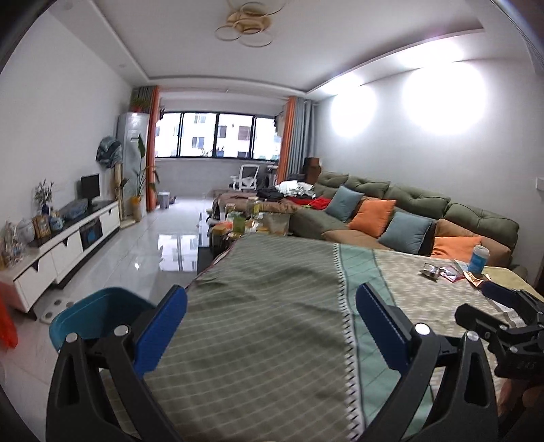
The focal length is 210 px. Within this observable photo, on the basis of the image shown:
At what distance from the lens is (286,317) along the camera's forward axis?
0.764 ft

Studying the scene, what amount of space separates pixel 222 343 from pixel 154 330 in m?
0.136

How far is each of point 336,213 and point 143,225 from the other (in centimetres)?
251.2

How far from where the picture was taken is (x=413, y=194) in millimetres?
1587

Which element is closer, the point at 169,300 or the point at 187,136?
the point at 169,300

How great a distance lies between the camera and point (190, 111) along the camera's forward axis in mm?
3993

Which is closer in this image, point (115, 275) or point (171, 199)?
point (115, 275)

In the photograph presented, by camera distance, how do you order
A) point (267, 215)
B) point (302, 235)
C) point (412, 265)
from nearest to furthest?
1. point (412, 265)
2. point (267, 215)
3. point (302, 235)

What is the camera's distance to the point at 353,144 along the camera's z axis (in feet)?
8.939

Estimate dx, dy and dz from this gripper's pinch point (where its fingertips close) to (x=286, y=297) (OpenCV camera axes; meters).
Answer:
(0.018, 0.063, 0.147)

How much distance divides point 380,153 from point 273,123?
3.222 m

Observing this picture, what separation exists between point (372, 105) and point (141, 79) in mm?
3502

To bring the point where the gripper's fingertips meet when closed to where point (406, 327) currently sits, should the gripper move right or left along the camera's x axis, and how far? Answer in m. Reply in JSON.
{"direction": "right", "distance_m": 0.052}

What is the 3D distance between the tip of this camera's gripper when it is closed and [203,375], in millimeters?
113

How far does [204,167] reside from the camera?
4389mm

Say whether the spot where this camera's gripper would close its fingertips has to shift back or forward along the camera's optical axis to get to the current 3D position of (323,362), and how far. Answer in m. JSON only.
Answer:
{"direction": "forward", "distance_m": 0.043}

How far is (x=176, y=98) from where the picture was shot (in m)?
3.646

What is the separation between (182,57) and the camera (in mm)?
1870

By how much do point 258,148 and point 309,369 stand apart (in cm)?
504.7

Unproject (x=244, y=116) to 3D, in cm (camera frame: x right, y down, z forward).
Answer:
(-69.2, -261.9, 447.9)

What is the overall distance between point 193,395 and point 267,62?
10.275 feet

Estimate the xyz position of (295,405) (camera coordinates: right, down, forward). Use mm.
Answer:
(19, 147, 124)

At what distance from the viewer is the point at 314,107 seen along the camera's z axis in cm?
353.1

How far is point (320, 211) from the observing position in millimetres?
2418

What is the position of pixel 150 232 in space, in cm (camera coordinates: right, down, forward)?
(-156.9, 7.3, 234.1)

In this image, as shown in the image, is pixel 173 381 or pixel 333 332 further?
pixel 333 332

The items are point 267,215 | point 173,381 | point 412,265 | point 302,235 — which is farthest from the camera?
point 302,235
